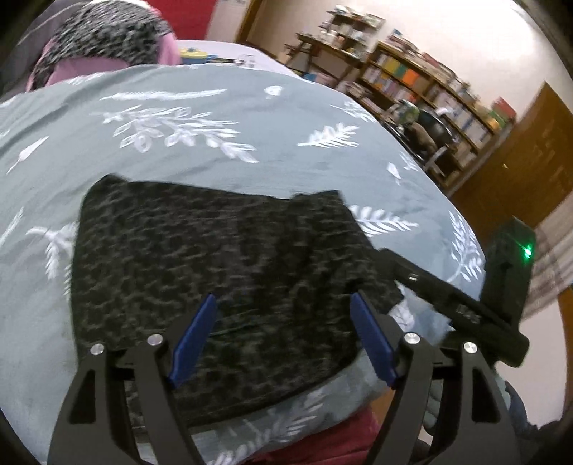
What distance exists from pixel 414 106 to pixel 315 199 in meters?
1.891

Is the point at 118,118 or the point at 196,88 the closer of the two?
the point at 118,118

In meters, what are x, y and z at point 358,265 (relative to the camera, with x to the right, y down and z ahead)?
(0.060, 0.023, 0.170)

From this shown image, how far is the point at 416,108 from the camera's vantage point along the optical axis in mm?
1368

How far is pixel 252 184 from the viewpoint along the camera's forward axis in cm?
30.8

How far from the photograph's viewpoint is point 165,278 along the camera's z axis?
0.448ft

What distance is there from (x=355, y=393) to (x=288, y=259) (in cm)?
16.1

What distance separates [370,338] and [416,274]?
0.083 metres

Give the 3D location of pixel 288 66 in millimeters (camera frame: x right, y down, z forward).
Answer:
(66, -2592, 2629)

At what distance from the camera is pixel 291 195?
0.325 m

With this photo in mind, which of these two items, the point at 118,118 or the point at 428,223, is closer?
the point at 118,118

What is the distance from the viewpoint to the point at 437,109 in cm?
140.9

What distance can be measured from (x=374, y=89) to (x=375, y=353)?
2.734 metres

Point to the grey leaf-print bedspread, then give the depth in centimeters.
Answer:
[222, 118], 38.9 centimeters

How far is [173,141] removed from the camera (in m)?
0.303

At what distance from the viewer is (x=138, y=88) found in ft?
1.138

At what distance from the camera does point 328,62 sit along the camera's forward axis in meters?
2.375

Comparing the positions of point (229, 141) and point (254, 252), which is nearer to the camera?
point (254, 252)
